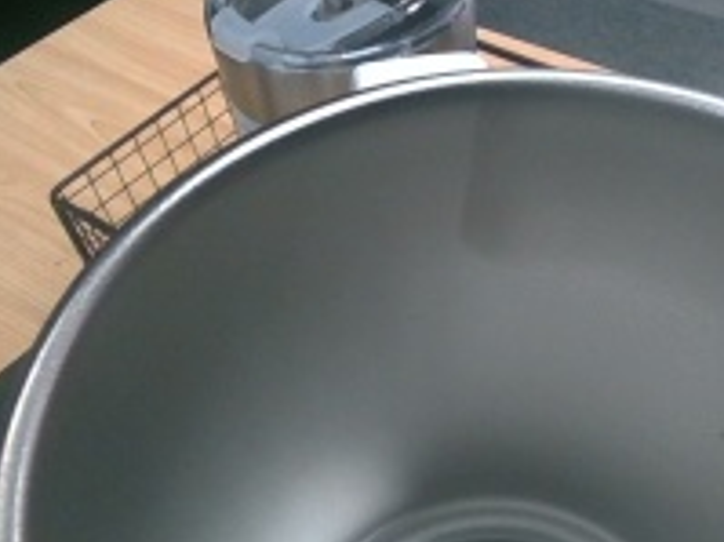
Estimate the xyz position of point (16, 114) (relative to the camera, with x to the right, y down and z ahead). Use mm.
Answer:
(-213, -97, 520)

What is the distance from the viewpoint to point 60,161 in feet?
1.58

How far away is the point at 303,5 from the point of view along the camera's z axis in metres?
0.25

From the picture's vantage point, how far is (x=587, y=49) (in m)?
1.59

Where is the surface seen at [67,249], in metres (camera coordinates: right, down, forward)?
(-0.152, -0.011, 0.432)

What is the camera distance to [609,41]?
5.243 feet

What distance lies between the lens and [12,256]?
1.421ft

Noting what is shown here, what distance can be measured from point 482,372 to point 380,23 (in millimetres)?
159

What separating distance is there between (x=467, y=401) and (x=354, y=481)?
2.0 cm

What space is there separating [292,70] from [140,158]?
0.870 ft

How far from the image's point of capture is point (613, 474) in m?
0.11

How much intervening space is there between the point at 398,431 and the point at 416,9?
6.65 inches

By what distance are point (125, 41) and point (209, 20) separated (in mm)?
343

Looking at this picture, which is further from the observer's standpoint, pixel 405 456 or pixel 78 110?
pixel 78 110

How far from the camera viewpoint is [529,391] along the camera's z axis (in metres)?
0.11

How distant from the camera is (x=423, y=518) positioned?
12.2 centimetres

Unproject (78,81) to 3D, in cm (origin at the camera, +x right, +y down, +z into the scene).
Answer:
(-18.0, -12.2, 53.6)

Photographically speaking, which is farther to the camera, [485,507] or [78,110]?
[78,110]

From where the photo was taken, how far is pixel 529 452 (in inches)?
4.65

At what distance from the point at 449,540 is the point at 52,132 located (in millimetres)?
447
